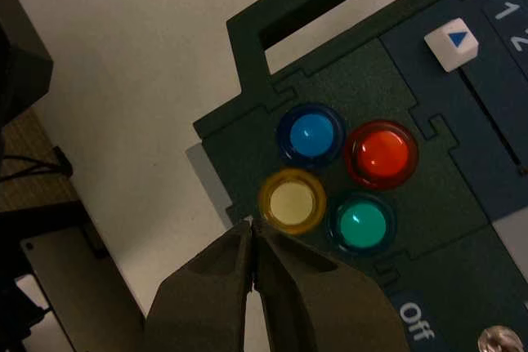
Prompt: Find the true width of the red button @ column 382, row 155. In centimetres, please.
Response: 3.1 centimetres

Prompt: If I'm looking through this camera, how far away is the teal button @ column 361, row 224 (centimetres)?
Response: 15.7 centimetres

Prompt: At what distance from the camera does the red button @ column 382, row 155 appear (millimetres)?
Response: 155 millimetres

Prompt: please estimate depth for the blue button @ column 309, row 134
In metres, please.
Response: 0.161 metres

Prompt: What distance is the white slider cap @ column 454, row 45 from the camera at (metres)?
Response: 0.143 metres

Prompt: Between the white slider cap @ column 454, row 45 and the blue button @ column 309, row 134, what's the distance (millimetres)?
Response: 69 millimetres

